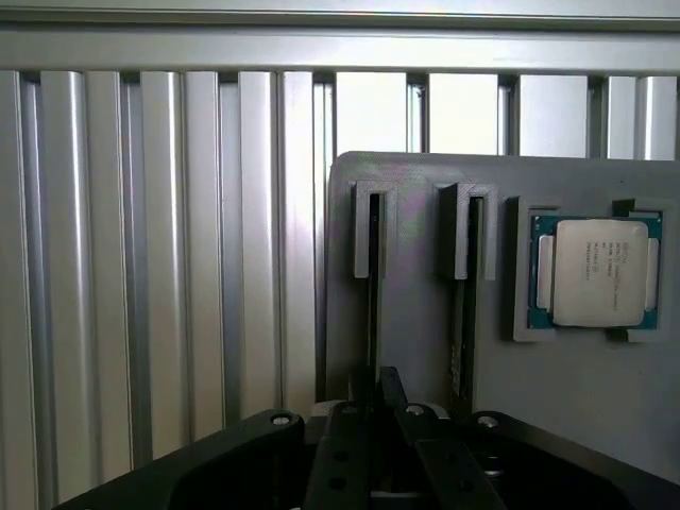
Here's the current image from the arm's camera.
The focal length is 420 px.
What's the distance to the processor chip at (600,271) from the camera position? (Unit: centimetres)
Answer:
~16.0 centimetres
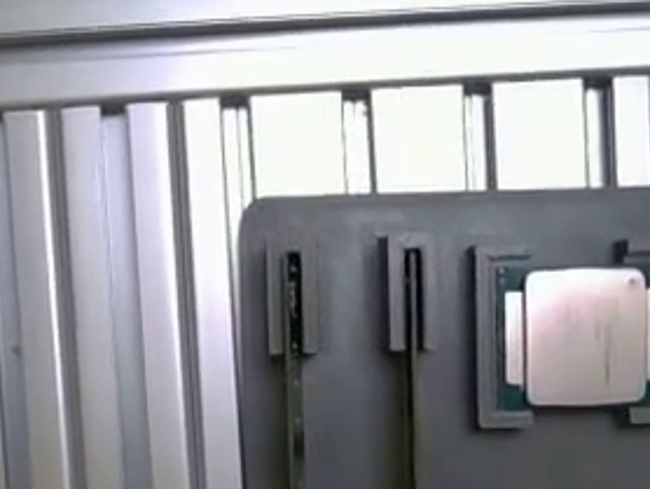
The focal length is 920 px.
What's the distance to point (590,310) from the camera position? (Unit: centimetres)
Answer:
~28.7 centimetres
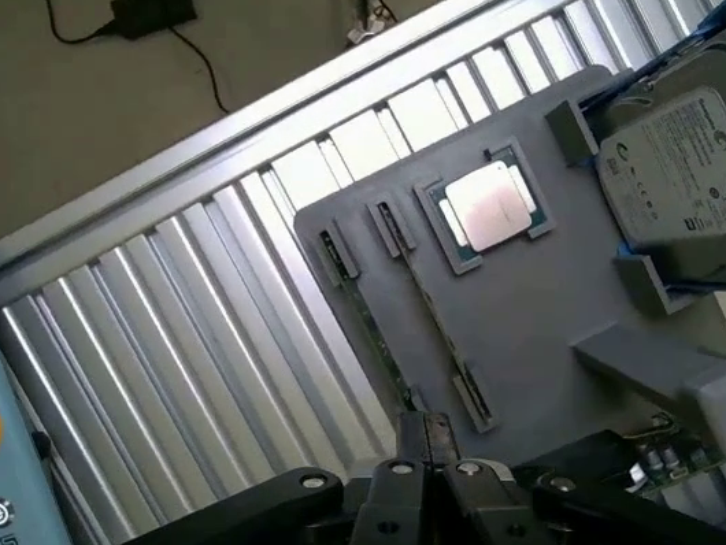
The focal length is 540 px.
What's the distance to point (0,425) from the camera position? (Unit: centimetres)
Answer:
~29.6 centimetres
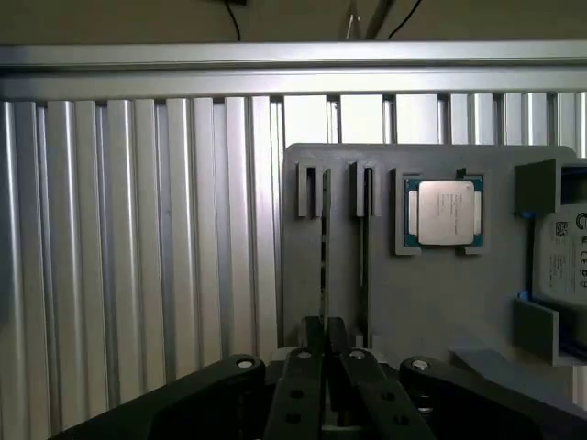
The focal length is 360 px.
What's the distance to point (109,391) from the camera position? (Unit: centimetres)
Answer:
~24.9 centimetres
